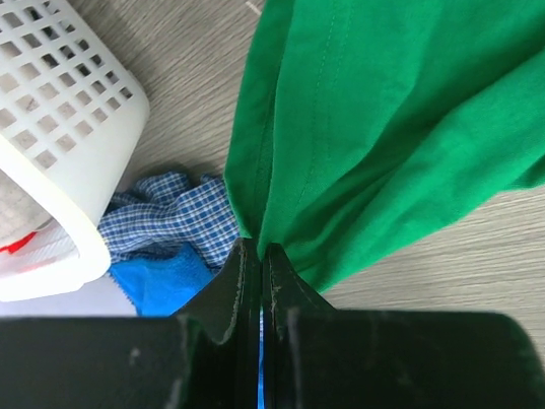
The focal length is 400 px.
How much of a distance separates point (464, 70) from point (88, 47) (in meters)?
0.182

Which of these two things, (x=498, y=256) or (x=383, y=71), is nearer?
(x=383, y=71)

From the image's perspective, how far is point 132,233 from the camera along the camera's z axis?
266 mm

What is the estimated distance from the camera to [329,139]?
17.9 centimetres

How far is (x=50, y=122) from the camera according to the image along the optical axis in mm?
165

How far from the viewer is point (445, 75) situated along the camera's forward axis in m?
0.165

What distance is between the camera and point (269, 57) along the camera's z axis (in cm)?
17.3

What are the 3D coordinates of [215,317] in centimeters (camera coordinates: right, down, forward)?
(-1.1, 2.1, 7.5)

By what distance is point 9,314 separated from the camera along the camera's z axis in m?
0.347

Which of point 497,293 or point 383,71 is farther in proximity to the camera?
point 497,293

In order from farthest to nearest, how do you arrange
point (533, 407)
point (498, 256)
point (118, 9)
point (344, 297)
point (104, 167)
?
1. point (344, 297)
2. point (498, 256)
3. point (118, 9)
4. point (104, 167)
5. point (533, 407)

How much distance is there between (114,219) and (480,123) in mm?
228

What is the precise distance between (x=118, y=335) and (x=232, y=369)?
2.2 cm

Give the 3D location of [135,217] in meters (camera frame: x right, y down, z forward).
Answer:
(-0.091, 0.009, 0.262)

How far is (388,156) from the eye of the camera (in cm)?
18.8

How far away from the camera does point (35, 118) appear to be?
0.520 feet

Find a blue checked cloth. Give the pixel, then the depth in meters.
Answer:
(171, 218), 0.247 meters

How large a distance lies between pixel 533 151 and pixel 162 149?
210 mm
